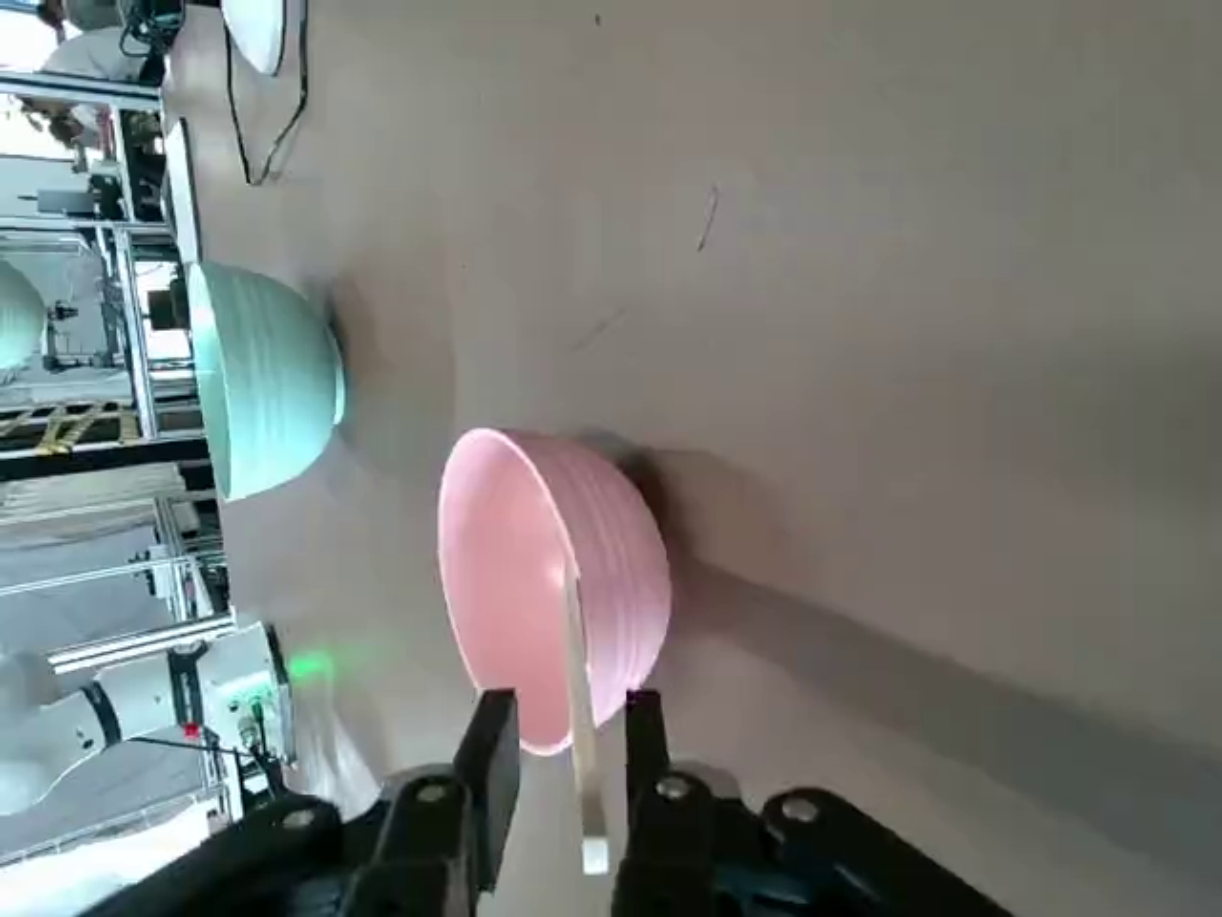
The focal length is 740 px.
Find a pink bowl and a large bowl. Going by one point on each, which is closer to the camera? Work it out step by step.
Pink bowl: pixel (510, 530), depth ≈ 31.9 cm
Large bowl: pixel (270, 371), depth ≈ 54.9 cm
Compare the depths: 31.9 < 54.9
Answer: pink bowl
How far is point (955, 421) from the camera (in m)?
0.176
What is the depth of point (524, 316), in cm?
34.8
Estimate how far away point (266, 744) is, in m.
1.151
